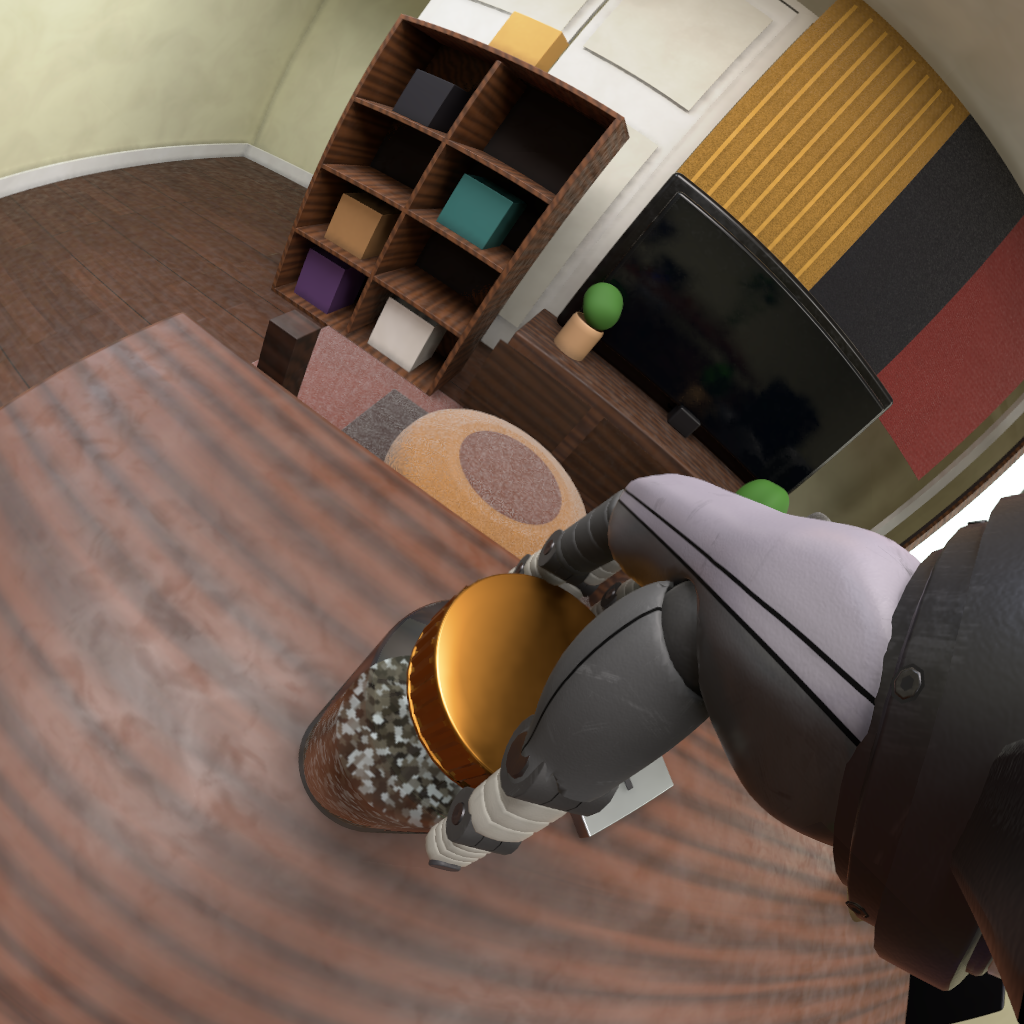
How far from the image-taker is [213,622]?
27.7cm

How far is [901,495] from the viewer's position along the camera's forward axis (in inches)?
115.48

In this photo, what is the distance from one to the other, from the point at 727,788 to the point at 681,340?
164.5 centimetres

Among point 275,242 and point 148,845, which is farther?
point 275,242

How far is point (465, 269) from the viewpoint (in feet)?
6.044

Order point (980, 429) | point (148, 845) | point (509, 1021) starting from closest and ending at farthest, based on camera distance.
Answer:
point (148, 845) → point (509, 1021) → point (980, 429)

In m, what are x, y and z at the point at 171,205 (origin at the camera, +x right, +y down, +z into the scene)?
(-1.980, -1.783, 1.711)

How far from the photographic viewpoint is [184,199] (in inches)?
71.27

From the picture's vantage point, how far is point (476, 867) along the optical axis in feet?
0.882

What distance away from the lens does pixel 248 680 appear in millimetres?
270

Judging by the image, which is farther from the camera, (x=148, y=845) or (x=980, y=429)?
(x=980, y=429)

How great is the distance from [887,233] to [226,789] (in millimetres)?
2615

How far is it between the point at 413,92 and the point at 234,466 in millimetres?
1724

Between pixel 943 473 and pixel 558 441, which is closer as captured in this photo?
pixel 558 441

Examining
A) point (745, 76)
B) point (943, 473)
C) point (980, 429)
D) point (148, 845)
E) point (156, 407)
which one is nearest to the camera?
point (148, 845)

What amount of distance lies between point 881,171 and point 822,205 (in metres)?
0.389

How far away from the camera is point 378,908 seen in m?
0.215

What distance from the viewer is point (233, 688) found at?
0.260m

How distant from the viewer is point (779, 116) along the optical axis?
1.189 meters

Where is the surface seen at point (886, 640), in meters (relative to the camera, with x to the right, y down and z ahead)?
(0.043, 0.015, 0.039)

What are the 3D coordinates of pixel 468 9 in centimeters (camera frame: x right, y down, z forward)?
(-22.1, -255.1, 130.0)

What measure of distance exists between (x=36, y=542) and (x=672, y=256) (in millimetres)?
1879

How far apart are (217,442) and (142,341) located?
0.181m
